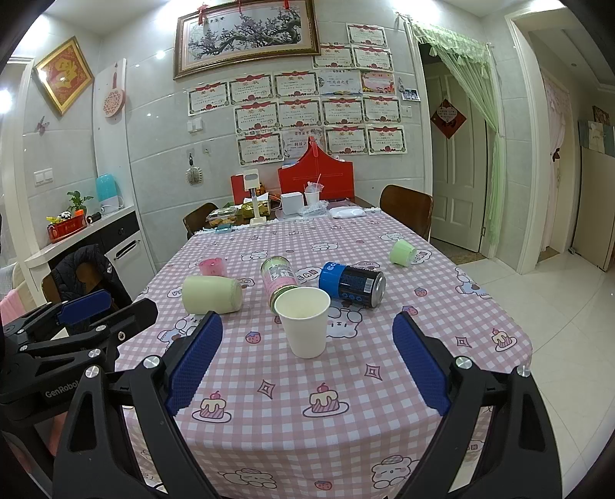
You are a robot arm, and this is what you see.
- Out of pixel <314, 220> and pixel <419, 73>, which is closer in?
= pixel <314, 220>
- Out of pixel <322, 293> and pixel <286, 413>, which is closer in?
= pixel <286, 413>
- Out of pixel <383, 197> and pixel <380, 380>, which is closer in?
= pixel <380, 380>
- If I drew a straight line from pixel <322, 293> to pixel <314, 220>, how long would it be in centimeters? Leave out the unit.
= 66.7
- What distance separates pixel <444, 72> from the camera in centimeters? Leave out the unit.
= 158.3
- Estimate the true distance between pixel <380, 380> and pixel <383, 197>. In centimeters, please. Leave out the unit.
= 112.5
